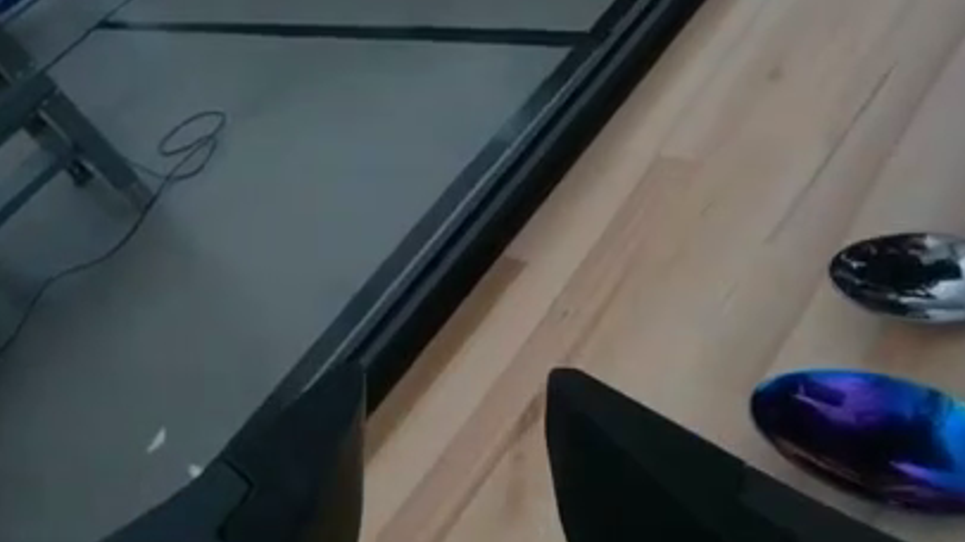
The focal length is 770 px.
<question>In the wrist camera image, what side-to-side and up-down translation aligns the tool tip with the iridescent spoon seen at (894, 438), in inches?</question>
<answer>Right by 4.8 in and down by 2.2 in</answer>
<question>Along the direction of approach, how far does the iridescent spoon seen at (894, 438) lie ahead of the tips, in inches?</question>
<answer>Approx. 3.2 in</answer>
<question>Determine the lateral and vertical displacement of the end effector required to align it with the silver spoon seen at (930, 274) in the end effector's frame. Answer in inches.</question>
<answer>Right by 6.4 in and down by 1.2 in</answer>
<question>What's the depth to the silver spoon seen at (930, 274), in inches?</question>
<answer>Approx. 9.9 in</answer>
